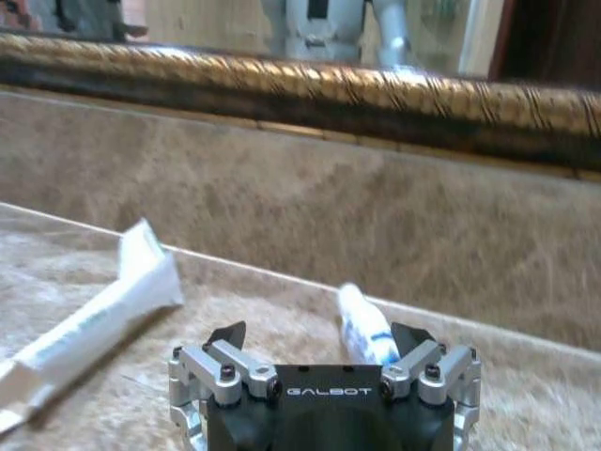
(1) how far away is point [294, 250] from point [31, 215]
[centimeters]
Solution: 37.8
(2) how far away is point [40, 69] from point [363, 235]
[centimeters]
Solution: 41.7
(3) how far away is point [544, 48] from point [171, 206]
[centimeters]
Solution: 139.6
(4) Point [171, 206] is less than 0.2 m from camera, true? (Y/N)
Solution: N
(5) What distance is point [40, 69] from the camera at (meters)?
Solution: 0.373
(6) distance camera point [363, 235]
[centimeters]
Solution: 32.8
